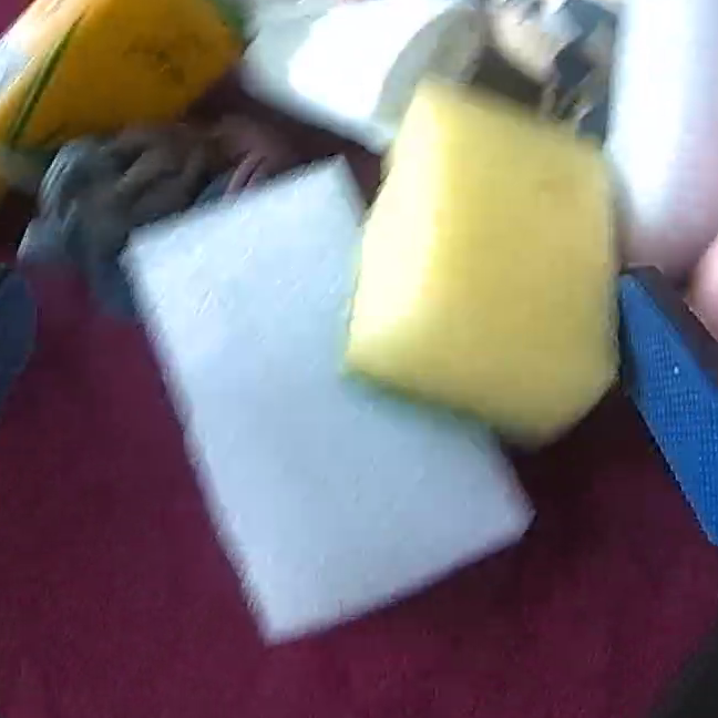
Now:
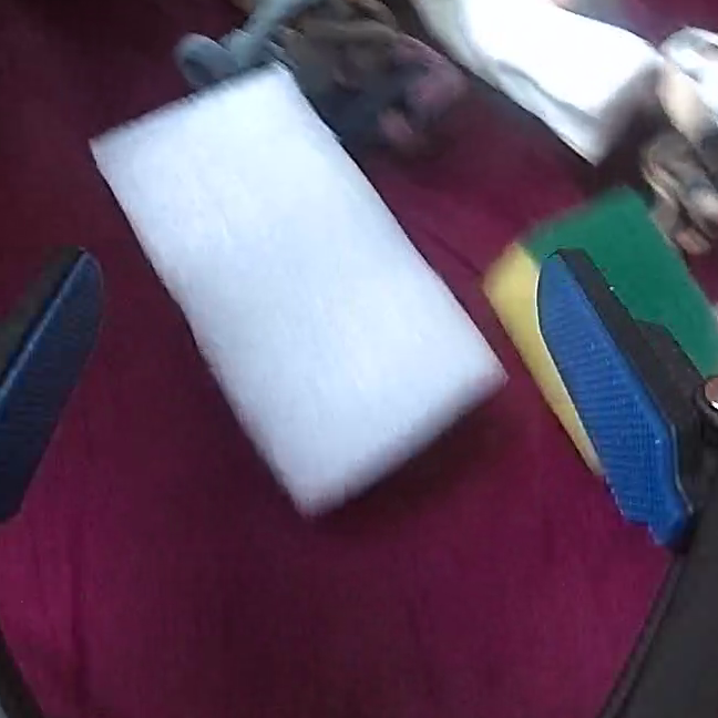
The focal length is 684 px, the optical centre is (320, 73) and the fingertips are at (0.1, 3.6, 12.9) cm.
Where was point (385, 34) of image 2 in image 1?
[156, 169]
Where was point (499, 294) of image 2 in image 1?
[348, 355]
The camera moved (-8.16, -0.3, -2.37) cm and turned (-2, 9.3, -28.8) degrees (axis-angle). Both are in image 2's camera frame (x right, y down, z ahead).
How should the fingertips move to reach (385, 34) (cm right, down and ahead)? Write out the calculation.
In image 1: (156, 169)
Lens distortion: small
With the camera's turn undone = (156, 169) rotated by (2, -9.3, 28.8) degrees = (16, 26)
Disparity in x = 16 − 385 = -369 px
Pixels from centre = 16 − 320 = -304 px
Depth = (focal length × move right − pixels from centre × move ahead) / disparity = (684 × (-8.16) − (-304) × (-2.37)) / (-369) = (-5581.44 − 720.48) / (-369) = -6301.92 / (-369) = 17.1 cm
Right of the camera = (x − centre x) × depth / focal length = (385 − 320) × 17.1 / 684 = 1.6 cm
Down from the camera = (y − centre y) × depth / focal length = (34 − 73) × 17.1 / 684 = -1.0 cm
From the fingertips = (right, down, depth) − fingertips = (1.6, -1.0, 17.1) − (0.1, 3.6, 12.9) = (1.5, -4.6, 4.2) cm
Between the fingers? no
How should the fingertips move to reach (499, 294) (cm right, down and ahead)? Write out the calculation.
In image 1: (348, 355)
Lens distortion: large, but it mostly cancels out here
With the camera's turn undone = (348, 355) rotated by (2, -9.3, 28.8) degrees = (106, 285)
Disparity in x = 106 − 499 = -393 px
Pixels from centre = 106 − 320 = -214 px
Depth = (focal length × move right − pixels from centre × move ahead) / disparity = (684 × (-8.16) − (-214) × (-2.37)) / (-393) = (-5581.44 − 507.18) / (-393) = -6088.62 / (-393) = 15.5 cm
Right of the camera ≈ 4.3 cm
Down from the camera ≈ 5.3 cm
From the fingertips = (right, down, depth) − fingertips = (4.3, 5.3, 15.5) − (0.1, 3.6, 12.9) = (4.2, 1.7, 2.6) cm
Between the fingers? no
